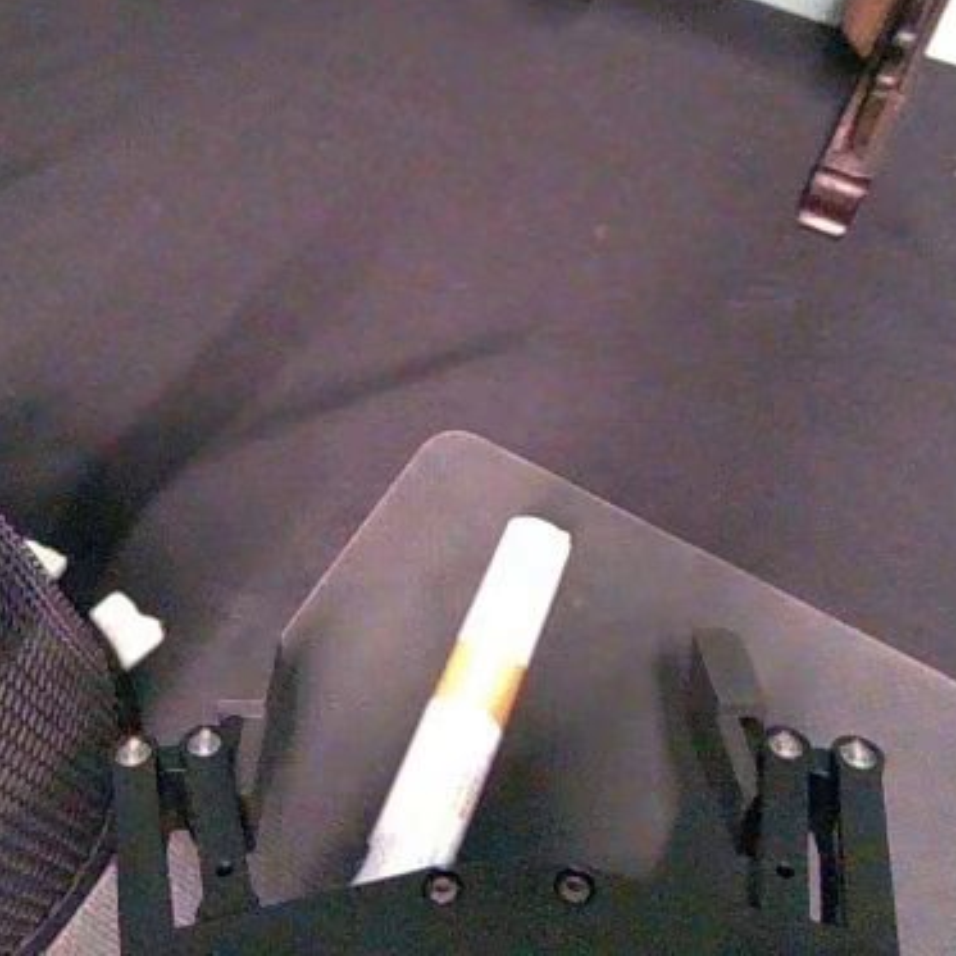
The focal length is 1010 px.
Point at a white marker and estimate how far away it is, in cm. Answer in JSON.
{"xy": [436, 788], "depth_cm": 18.1}
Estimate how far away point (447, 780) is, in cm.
18.2
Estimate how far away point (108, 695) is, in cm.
19.1
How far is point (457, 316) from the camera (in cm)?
26.6
